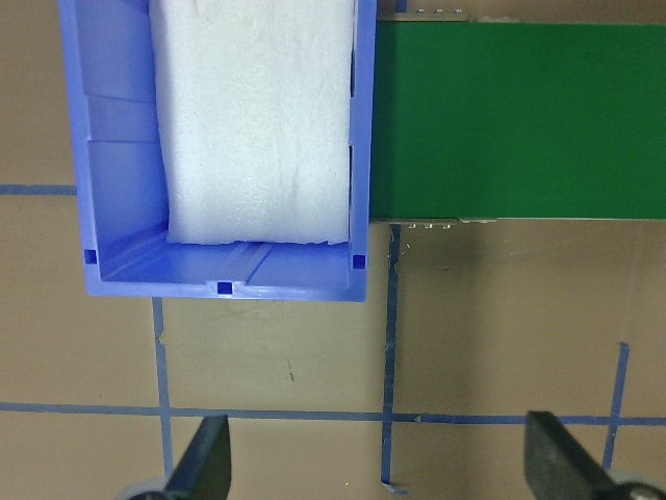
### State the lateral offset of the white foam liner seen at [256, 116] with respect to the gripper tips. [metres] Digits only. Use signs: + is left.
0.083

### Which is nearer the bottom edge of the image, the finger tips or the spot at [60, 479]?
the spot at [60, 479]

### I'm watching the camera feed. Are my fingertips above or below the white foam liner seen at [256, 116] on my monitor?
below

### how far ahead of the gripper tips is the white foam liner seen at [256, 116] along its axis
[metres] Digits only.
0.276

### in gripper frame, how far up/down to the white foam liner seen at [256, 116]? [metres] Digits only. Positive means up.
0.145

